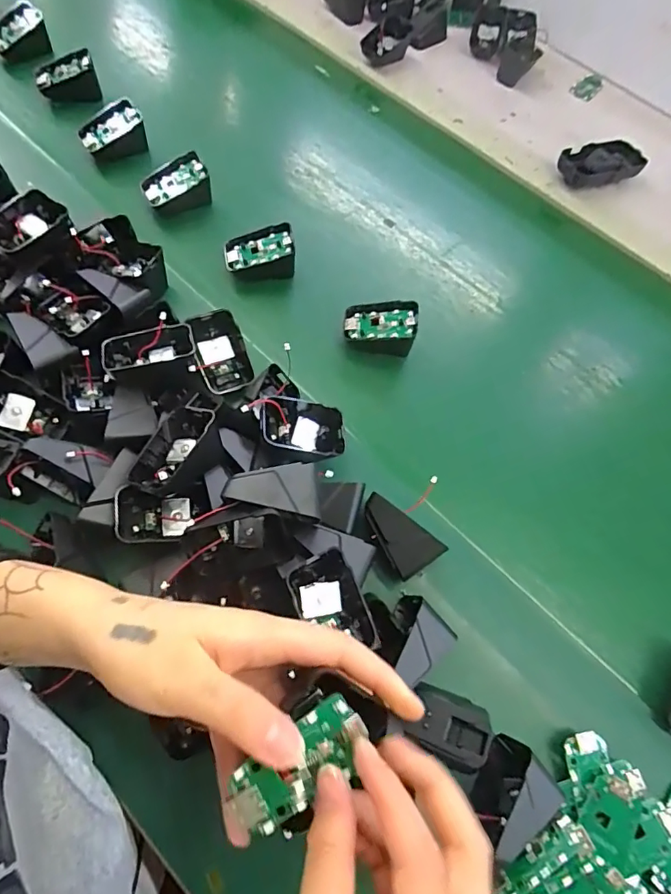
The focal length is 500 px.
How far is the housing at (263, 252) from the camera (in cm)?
50.6
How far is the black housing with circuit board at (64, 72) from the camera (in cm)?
59.0
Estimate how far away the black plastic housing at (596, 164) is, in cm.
61.6
